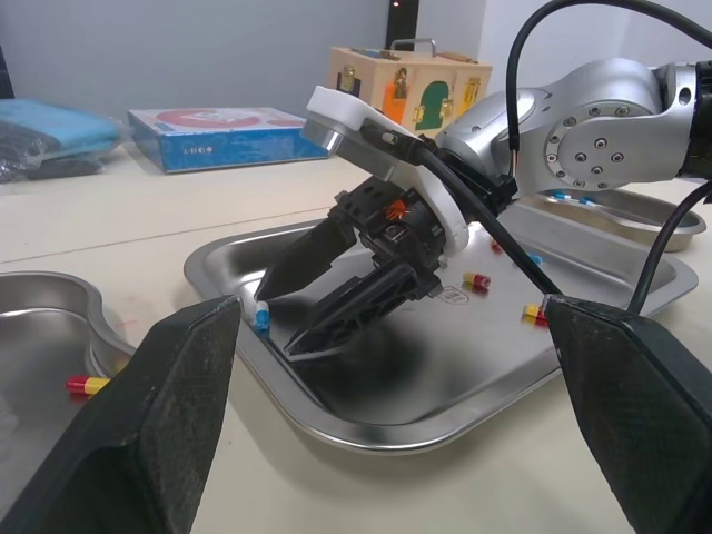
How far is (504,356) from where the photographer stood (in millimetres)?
233

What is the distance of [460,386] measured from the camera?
20.9 centimetres

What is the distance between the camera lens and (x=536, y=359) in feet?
0.650

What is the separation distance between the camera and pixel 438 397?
20.1cm

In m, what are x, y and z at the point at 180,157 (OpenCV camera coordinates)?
(-0.213, -0.133, 0.525)

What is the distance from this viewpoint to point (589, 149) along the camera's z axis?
0.220 metres

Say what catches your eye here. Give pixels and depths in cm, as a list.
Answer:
- tray (223, 257): 28.8 cm

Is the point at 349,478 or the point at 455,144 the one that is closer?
the point at 349,478

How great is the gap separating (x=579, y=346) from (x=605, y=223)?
0.362 meters

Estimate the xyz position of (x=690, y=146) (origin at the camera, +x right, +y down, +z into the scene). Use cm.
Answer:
(15.6, -5.7, 20.5)

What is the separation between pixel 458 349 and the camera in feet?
0.773

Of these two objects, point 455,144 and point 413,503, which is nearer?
point 413,503

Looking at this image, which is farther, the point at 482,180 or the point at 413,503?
the point at 482,180

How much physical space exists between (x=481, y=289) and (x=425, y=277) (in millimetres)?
97

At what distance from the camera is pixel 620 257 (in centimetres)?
33.3

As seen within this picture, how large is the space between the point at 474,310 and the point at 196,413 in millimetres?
224

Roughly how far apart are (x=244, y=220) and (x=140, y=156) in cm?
29.1

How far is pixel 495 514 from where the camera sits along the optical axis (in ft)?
0.492
